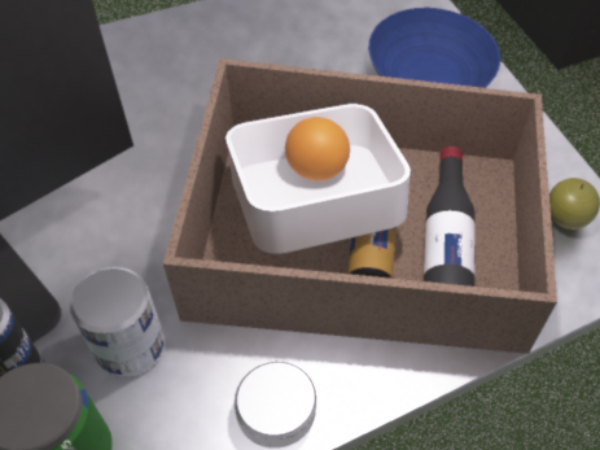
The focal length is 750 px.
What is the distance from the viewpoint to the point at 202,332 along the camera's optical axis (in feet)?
2.81

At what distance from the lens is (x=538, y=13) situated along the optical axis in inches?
79.42

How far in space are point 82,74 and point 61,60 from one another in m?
0.03

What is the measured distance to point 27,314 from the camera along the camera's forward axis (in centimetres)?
86.2

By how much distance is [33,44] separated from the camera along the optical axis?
2.325ft

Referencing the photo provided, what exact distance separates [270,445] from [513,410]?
2.752ft

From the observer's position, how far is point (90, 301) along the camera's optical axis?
755mm

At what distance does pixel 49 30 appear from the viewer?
71.0cm

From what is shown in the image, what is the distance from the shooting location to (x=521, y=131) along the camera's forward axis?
950mm

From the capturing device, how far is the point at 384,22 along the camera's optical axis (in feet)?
3.58

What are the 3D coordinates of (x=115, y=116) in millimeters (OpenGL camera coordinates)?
(-193, 115, -832)

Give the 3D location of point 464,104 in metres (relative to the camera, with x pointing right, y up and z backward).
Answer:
(0.207, 0.152, -0.927)

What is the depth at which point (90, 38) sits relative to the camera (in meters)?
0.74

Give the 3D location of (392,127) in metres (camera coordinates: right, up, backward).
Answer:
(0.122, 0.128, -0.980)
